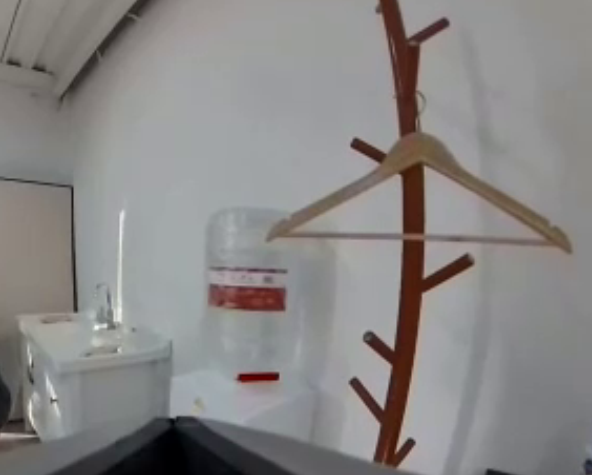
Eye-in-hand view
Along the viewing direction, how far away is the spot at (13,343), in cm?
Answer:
About 152.4 cm
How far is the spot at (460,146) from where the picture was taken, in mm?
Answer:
About 712 mm
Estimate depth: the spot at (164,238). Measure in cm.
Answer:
About 131.9 cm
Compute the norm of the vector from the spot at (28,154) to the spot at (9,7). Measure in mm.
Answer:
About 1237 mm
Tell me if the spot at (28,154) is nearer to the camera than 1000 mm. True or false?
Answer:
False
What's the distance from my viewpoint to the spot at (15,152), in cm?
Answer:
About 195.5 cm
